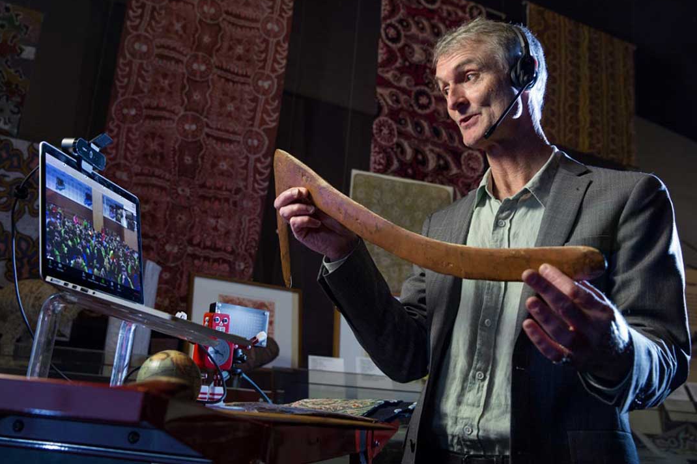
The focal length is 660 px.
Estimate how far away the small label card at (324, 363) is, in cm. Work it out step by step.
Endpoints: (308, 362), (344, 365)
Physical size ≈ 23.6 cm
Size in pixels = sqrt((344 - 308)^2 + (365 - 362)^2) = 36 px
Distance = focal length * physical size / size in pixels = 660 * 23.6 / 36 = 432.7 cm
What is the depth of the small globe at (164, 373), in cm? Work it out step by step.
Endpoints: (138, 369), (200, 388)
Physical size ≈ 11.1 cm
Size in pixels = sqrt((200 - 138)^2 + (388 - 369)^2) = 65 px
Distance = focal length * physical size / size in pixels = 660 * 11.1 / 65 = 112.7 cm
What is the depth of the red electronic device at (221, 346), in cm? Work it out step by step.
Endpoints: (212, 311), (212, 369)
Physical size ≈ 14.2 cm
Size in pixels = 369 - 311 = 58 px
Distance = focal length * physical size / size in pixels = 660 * 14.2 / 58 = 161.6 cm
